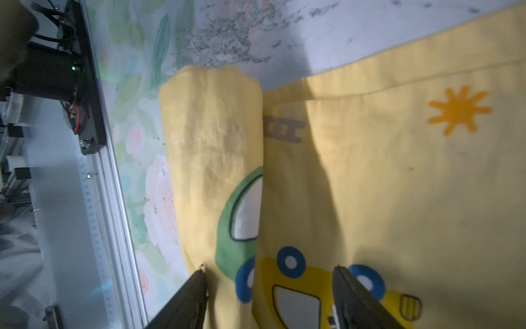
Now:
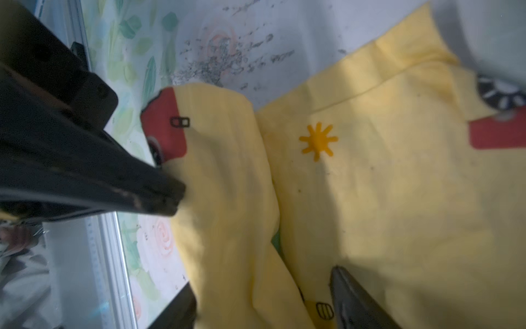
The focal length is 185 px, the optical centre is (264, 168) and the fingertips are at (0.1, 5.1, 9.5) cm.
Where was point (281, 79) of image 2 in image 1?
[321, 36]
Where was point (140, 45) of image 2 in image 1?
[150, 3]
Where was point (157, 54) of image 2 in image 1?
[172, 12]
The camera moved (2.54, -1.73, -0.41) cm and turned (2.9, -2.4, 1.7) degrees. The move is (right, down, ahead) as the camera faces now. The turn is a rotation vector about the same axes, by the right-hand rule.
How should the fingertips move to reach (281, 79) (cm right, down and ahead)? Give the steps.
Same point in image 1: (321, 36)
Lens distortion: small
Corrected for the turn = (321, 36) rotated by (-2.9, 2.4, -1.7) degrees = (324, 46)
Shift in x = 324 - 281 = 43 px
Pixels from centre = 324 - 264 = 60 px
Depth = (focal length × move right - pixels from centre × move ahead) / shift = (185 × 2.54 - 60 × (-0.41)) / 43 = (469.9 - (-24.6)) / 43 = 494.5 / 43 = 11.5 cm
Right of the camera ≈ 1.1 cm
Down from the camera ≈ -5.2 cm
From the fingertips = (right, down, depth) - fingertips = (1.1, -5.2, 11.5) - (0.1, 5.1, 9.5) = (1.0, -10.3, 2.0) cm
Between the fingers? no
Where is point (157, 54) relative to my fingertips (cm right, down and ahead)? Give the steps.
Same point in image 1: (172, 12)
Lens distortion: small
Corrected for the turn = (172, 12) rotated by (-2.9, 2.4, -1.7) degrees = (181, 33)
Shift in x = 181 - 157 = 24 px
Pixels from centre = 181 - 264 = -83 px
Depth = (focal length × move right - pixels from centre × move ahead) / shift = (185 × 2.54 - (-83) × (-0.41)) / 24 = (469.9 - 34.03) / 24 = 435.87 / 24 = 18.2 cm
Right of the camera ≈ -10.5 cm
Down from the camera ≈ -10.5 cm
From the fingertips = (right, down, depth) - fingertips = (-10.5, -10.5, 18.2) - (0.1, 5.1, 9.5) = (-10.6, -15.6, 8.7) cm
Between the fingers? no
